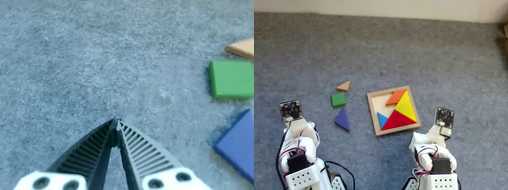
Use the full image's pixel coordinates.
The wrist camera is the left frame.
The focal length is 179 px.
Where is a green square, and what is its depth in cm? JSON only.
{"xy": [232, 79], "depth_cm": 15.5}
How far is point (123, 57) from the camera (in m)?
0.181
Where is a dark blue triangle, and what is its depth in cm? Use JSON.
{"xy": [238, 143], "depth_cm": 13.7}
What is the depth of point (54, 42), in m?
0.194
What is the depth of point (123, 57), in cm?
18.1
